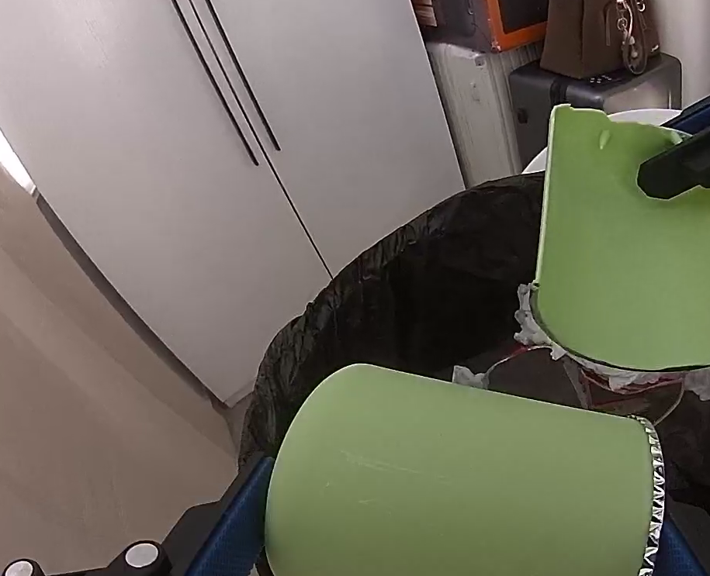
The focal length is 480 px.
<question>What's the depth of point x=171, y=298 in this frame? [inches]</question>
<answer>About 46.7 in</answer>
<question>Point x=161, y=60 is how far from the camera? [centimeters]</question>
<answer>About 89.4 cm</answer>
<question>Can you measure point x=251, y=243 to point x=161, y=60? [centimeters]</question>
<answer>About 52.3 cm</answer>
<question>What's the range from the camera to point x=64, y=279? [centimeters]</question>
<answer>About 84.5 cm</answer>
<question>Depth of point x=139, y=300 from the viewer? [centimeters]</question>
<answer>About 114.5 cm</answer>
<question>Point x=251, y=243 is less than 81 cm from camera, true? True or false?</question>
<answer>False</answer>
